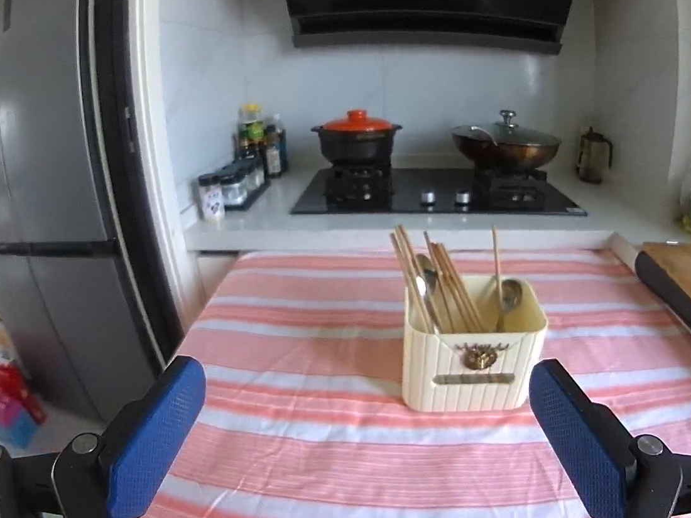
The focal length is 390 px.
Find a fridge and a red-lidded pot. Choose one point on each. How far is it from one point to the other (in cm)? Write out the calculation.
Fridge: pixel (48, 170), depth ~ 73.3 cm
Red-lidded pot: pixel (359, 139), depth ~ 97.4 cm
Gap in the image plane ~ 79.9 cm
Depth gap = 97.4 - 73.3 = 24.1 cm
Distance = sqrt(gap in the image plane**2 + depth gap**2) = sqrt(79.9**2 + 24.1**2) = 83.5 cm
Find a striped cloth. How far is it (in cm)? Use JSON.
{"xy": [306, 479], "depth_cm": 35.4}
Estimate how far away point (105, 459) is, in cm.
6.0
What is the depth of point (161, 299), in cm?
84.9
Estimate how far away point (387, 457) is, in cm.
38.0
